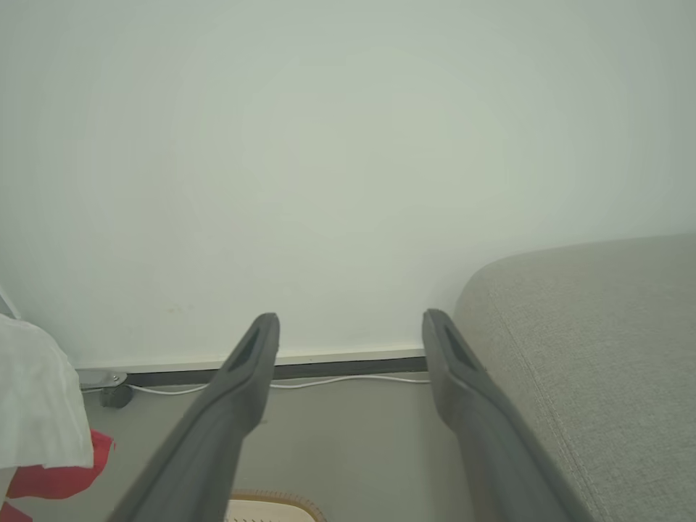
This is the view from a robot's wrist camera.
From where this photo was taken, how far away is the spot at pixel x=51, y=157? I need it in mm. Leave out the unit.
615
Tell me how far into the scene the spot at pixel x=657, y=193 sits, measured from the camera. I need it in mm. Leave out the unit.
580
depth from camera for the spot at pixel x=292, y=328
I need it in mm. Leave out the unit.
759
